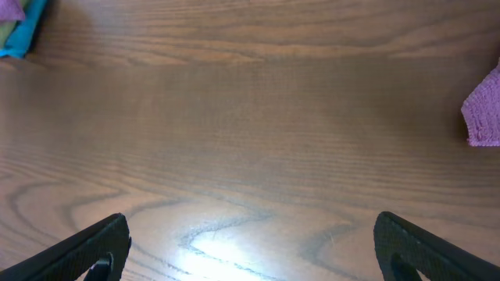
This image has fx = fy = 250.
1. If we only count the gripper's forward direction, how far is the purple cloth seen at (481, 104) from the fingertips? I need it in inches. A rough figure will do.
6
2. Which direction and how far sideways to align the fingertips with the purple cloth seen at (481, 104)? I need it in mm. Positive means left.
-213
